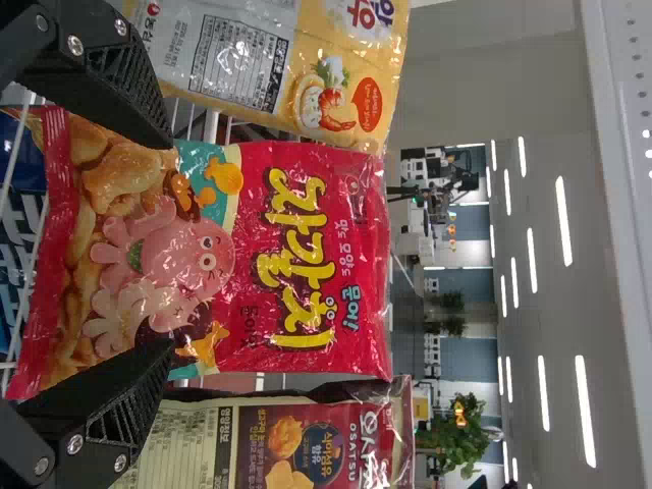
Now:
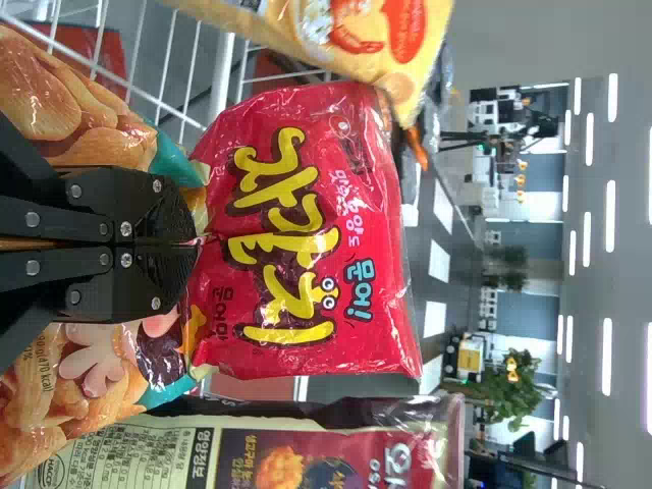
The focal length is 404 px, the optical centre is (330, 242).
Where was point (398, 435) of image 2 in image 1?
[368, 405]
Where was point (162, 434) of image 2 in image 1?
[192, 414]
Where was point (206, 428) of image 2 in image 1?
[226, 407]
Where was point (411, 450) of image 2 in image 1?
[377, 416]
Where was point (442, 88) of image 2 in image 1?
hidden
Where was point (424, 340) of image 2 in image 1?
hidden
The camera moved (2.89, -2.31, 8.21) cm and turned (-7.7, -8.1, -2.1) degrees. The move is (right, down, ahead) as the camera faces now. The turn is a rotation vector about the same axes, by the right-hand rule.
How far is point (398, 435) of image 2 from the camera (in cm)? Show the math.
Match in image 1: (368, 405)
Lens distortion: small
Without the rotation = (368, 405) rotated by (7.7, 8.1, 2.1) degrees = (419, 350)
Parallax in y = 350 − 435 = -85 px
Pixels from centre = 350 − 242 = 108 px
Depth = (focal length × move down − pixels from centre × move ahead) ÷ parallax = (404 × (-2.31) − 108 × 8.21) ÷ (-85) = (-933.24 − 886.68) ÷ (-85) = -1819.92 ÷ (-85) = 21.4 cm
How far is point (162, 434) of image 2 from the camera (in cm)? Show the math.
Match in image 1: (192, 414)
Lens distortion: small
Without the rotation = (192, 414) rotated by (7.7, 8.1, 2.1) degrees = (253, 344)
Parallax in x = 253 − 162 = 91 px
Pixels from centre = 253 − 330 = -77 px
Depth = (focal length × move right − pixels from centre × move ahead) ÷ parallax = (404 × 2.89 − (-77) × 8.21) ÷ 91 = (1167.56 − (-632.17)) ÷ 91 = 1799.73 ÷ 91 = 19.8 cm
